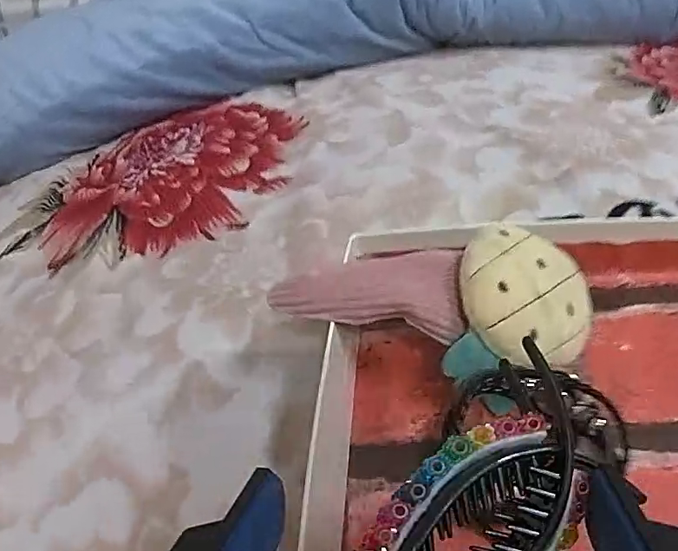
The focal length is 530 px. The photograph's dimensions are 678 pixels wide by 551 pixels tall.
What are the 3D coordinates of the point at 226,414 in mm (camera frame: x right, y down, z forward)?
(-51, 59, 228)

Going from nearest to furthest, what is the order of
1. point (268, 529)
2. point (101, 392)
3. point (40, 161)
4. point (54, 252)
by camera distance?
point (268, 529) < point (101, 392) < point (54, 252) < point (40, 161)

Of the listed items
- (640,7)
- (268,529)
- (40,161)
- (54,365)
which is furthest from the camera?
(40,161)

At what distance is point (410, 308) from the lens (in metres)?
0.20

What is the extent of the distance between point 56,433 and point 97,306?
96mm

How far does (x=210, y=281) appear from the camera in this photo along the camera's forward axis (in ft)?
1.01

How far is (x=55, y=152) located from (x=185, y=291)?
0.38m

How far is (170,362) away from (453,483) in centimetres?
19.6

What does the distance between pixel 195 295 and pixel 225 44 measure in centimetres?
33.8

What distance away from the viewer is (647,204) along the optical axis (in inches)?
11.02

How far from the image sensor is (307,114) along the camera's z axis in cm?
48.3

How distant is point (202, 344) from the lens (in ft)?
0.88

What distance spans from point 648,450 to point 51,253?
1.409 ft

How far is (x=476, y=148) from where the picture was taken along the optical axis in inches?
14.41

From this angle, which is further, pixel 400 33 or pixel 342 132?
pixel 400 33

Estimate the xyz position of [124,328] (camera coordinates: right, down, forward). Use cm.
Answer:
(-12.5, 2.7, 29.3)

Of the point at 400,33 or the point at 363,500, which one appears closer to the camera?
the point at 363,500

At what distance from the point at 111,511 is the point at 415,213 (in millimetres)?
230

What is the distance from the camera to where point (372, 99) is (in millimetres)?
474

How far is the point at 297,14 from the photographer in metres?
0.51

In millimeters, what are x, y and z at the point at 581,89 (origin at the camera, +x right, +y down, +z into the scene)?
(210, -174, 430)

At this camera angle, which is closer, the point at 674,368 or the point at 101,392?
the point at 674,368

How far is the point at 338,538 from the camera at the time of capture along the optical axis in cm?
16.5
